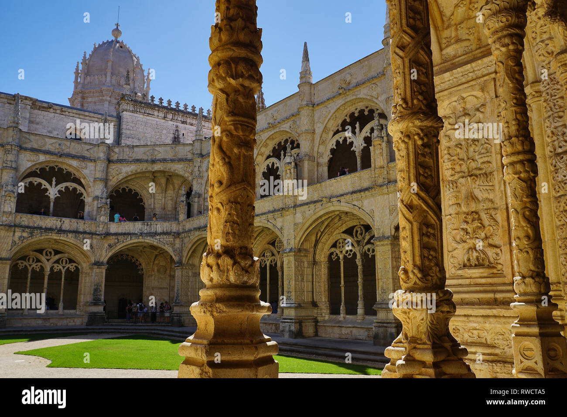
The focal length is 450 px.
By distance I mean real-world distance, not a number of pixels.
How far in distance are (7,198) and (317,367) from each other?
703 inches

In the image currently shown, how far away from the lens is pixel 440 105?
6211 millimetres

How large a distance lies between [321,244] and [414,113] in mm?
14104

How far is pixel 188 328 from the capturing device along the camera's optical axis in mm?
20984

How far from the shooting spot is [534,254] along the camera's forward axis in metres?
4.44

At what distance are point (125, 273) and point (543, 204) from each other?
2590 centimetres

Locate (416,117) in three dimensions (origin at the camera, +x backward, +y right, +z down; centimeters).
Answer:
(-350, 103, -71)

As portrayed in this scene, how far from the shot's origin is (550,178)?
18.0ft

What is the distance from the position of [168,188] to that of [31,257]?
7757mm

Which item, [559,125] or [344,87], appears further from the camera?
[344,87]

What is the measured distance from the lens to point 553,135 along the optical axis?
5.43m

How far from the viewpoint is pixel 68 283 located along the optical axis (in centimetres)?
2633

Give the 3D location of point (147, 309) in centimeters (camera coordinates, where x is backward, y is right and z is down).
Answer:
(-2505, -755, 559)

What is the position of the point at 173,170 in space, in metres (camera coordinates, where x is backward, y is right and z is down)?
(-24.45, -5.96, -2.06)

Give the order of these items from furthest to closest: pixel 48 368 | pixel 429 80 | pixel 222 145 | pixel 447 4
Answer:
pixel 48 368 > pixel 447 4 > pixel 429 80 > pixel 222 145

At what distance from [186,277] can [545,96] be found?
19.6 m

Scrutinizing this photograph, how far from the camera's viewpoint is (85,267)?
2266 cm

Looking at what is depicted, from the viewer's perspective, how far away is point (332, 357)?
41.0 ft

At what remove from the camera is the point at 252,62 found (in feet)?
9.82

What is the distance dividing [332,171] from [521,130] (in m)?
15.4

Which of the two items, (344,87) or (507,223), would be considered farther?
(344,87)
